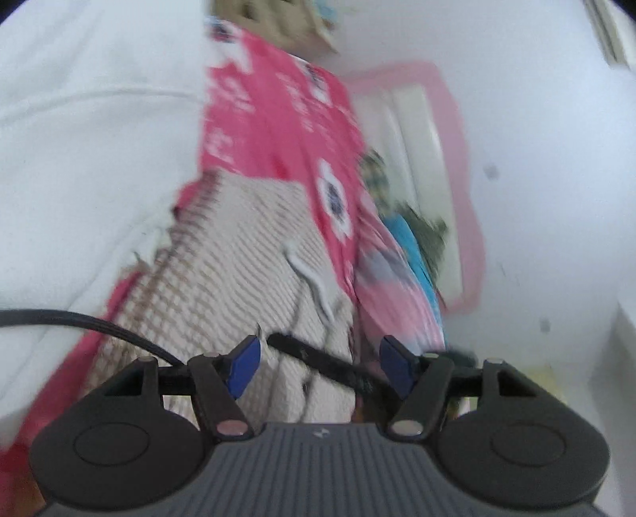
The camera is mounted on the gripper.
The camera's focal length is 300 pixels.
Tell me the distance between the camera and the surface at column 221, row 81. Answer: 35.7 centimetres
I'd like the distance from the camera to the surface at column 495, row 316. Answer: 176.7 centimetres
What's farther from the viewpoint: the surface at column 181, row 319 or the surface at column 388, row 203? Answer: the surface at column 388, row 203
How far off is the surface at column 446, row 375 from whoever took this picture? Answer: 8.3 centimetres
